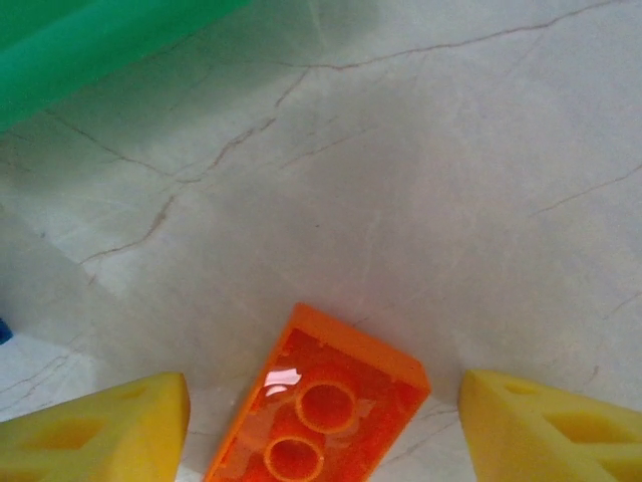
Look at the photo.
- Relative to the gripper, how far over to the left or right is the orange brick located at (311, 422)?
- left: 0.1 in
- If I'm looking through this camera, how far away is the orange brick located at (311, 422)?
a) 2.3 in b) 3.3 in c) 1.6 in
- b
